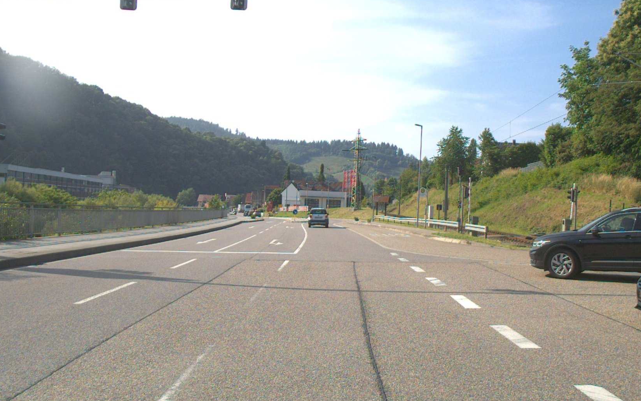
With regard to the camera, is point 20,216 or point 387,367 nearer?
point 387,367

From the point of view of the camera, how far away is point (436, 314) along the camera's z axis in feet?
30.7

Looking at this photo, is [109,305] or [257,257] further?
[257,257]

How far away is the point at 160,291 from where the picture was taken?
1146 centimetres

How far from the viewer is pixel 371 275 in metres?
14.5

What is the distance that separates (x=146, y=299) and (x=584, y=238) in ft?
32.2

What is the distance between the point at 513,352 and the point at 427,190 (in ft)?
141

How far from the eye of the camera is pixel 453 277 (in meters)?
14.5

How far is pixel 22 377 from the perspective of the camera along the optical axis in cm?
572

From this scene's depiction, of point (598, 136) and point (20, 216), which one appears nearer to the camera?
point (20, 216)

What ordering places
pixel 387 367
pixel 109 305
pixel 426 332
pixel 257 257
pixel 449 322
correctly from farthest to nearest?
1. pixel 257 257
2. pixel 109 305
3. pixel 449 322
4. pixel 426 332
5. pixel 387 367

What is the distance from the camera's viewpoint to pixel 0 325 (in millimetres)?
8152

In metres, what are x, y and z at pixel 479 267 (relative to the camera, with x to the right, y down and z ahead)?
(4.41, 1.76, 17.17)

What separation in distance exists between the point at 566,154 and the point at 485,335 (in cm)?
6320

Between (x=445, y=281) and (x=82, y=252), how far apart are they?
38.1 feet

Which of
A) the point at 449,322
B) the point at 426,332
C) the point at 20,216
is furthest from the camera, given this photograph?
the point at 20,216

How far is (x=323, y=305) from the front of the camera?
10.3m

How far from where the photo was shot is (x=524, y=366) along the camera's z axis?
20.3ft

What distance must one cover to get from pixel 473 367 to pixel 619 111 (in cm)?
5038

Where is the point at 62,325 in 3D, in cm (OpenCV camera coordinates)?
(-331, 153, 819)

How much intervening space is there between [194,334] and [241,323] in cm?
97

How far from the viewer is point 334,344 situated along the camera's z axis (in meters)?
7.22

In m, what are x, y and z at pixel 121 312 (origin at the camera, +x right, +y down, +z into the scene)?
(-2.87, 1.55, 9.16)
